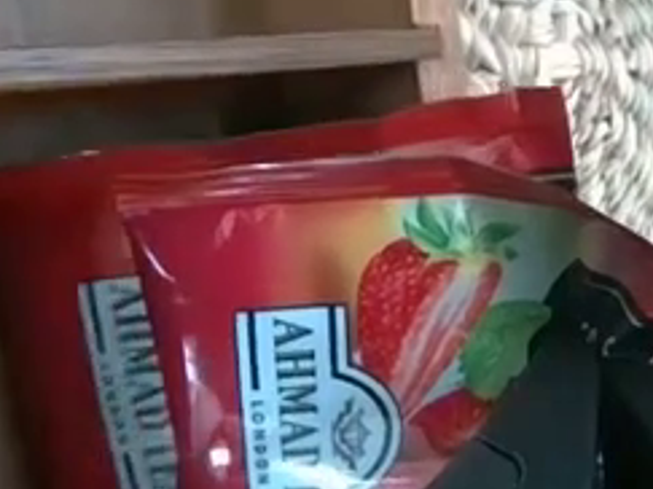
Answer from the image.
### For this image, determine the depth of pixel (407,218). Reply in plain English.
Looks like 4.0 inches.

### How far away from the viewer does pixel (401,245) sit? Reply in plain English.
Maybe 4.0 inches.

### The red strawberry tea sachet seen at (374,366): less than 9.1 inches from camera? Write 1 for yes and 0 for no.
1

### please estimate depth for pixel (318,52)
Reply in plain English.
4.1 inches from the camera.

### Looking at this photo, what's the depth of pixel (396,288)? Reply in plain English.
Looks like 4.0 inches.

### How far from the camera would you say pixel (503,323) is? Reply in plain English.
It's about 4.0 inches away.

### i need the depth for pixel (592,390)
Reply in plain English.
Around 3.3 inches.

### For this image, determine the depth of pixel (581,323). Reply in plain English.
Approximately 4.0 inches.

